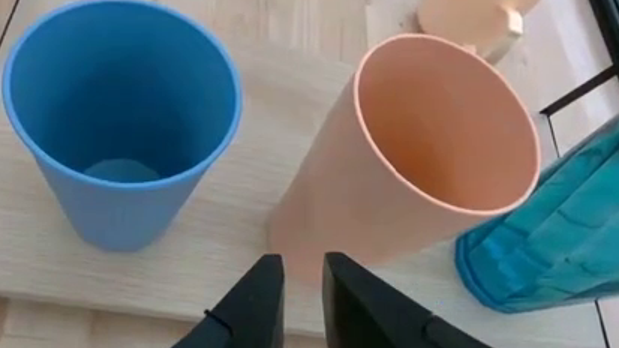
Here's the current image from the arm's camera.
Question: Estimate how far from the lens the point at (472, 161) is.
Answer: 21.6 cm

Question: What's the camera depth reading for the point at (370, 245)?
Answer: 20.3 cm

Question: Checking: how far is the point at (188, 251) from my camera right now?
Answer: 25.1 cm

Question: Check the photo: how much farther is the point at (272, 176) than the point at (331, 249)?
Answer: 6.9 cm

Question: Find the distance between the point at (66, 254) and the camera.
Answer: 22.7 cm

Question: Camera-to-point at (363, 162) range?
Answer: 16.9 cm

Question: How much is the distance from the point at (272, 176) to the point at (370, 245)?
Answer: 10.5 cm

